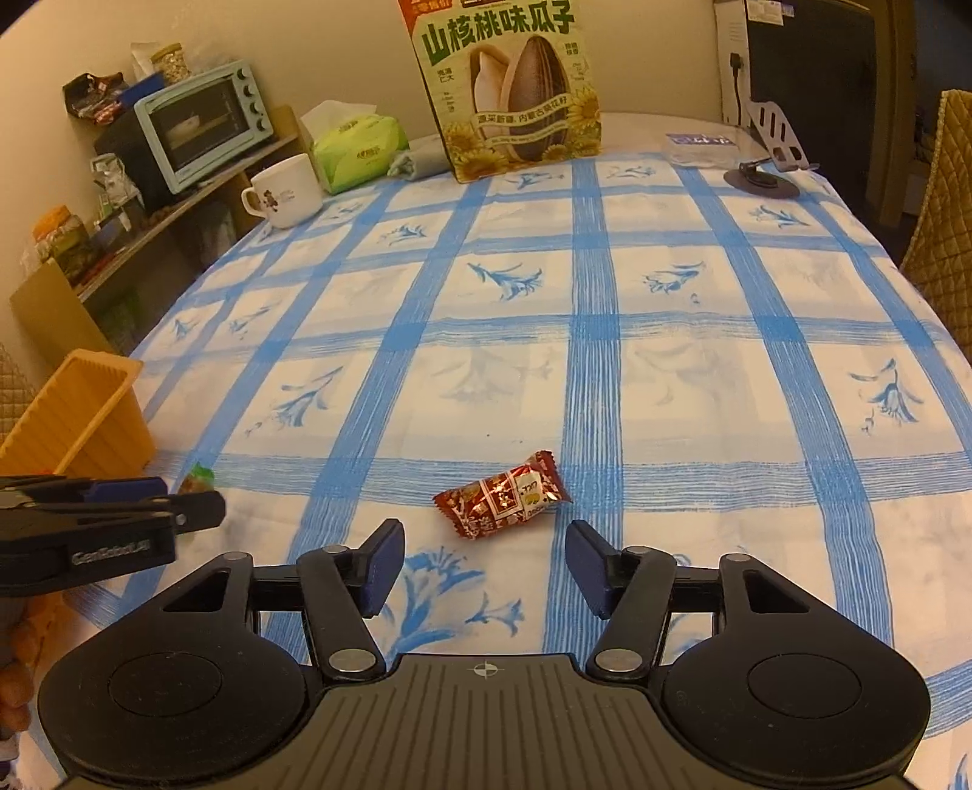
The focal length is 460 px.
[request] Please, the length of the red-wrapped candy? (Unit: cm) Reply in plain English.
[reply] around 4.7 centimeters
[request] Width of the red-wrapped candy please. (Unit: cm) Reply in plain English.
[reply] Probably around 2.2 centimeters.
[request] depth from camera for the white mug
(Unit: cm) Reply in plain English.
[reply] 48.8 centimeters.
